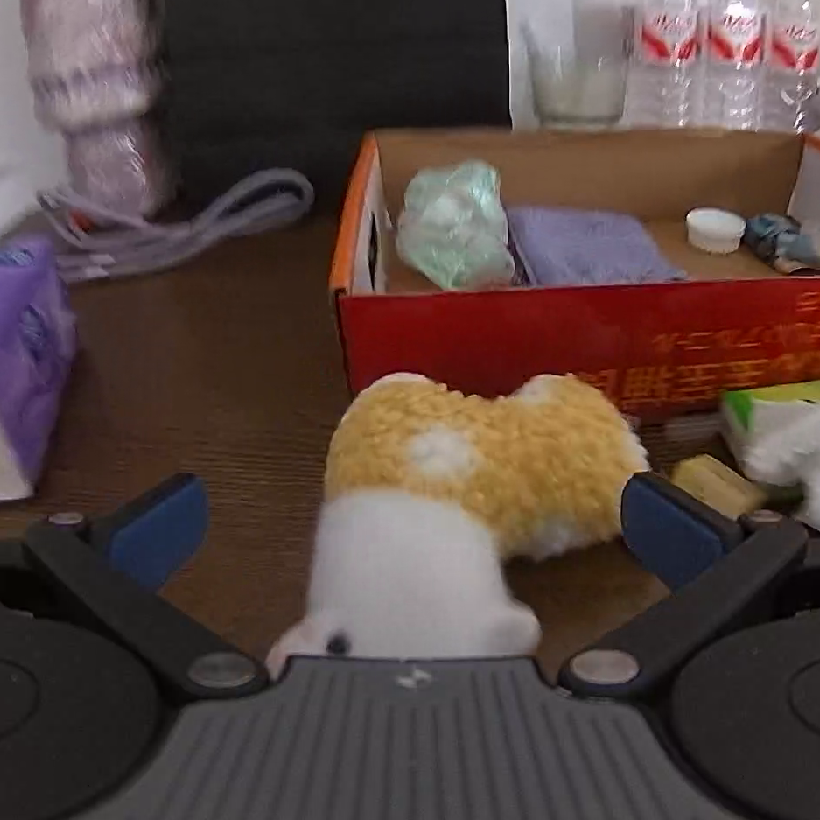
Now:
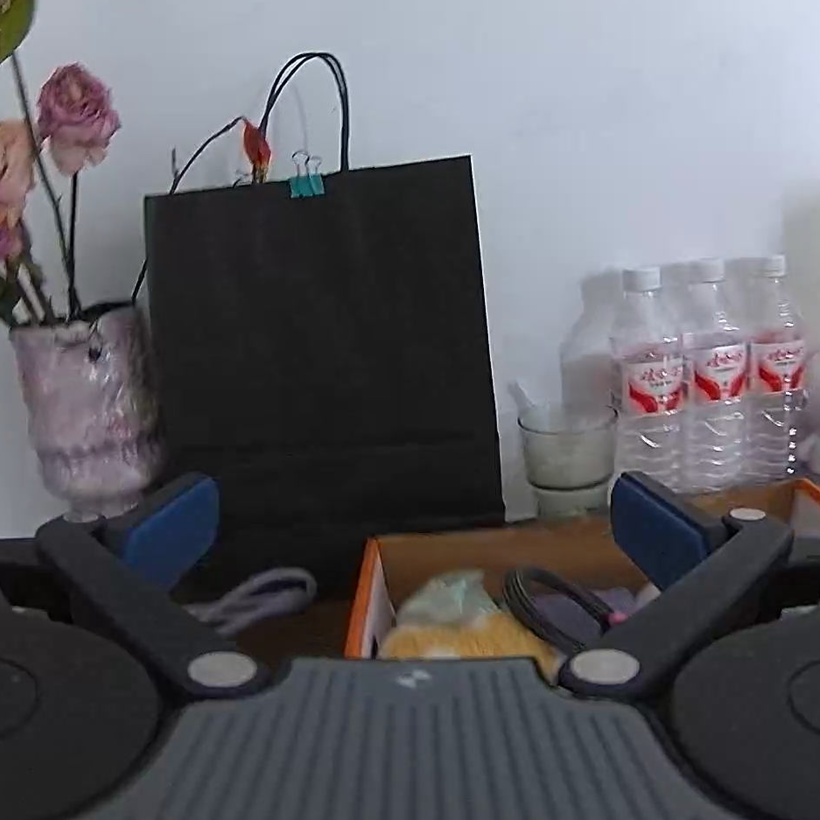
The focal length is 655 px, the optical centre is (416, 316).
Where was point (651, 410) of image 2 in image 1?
[663, 56]
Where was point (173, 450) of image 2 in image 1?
[175, 70]
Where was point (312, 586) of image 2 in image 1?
[309, 192]
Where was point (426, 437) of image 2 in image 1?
[434, 39]
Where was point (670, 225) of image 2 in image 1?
out of view
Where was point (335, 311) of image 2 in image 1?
out of view
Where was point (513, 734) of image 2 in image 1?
on the gripper
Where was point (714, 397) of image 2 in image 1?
[727, 57]
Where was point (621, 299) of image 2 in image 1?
out of view
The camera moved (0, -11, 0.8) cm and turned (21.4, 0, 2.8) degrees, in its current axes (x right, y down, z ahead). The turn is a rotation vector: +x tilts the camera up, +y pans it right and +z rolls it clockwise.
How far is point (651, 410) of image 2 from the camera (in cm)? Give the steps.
In image 1: (663, 56)
Lens distortion: too large to triangulate
Depth ≈ 51.3 cm
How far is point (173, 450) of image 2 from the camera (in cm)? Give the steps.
In image 1: (175, 70)
Lens distortion: too large to triangulate
Depth ≈ 46.6 cm
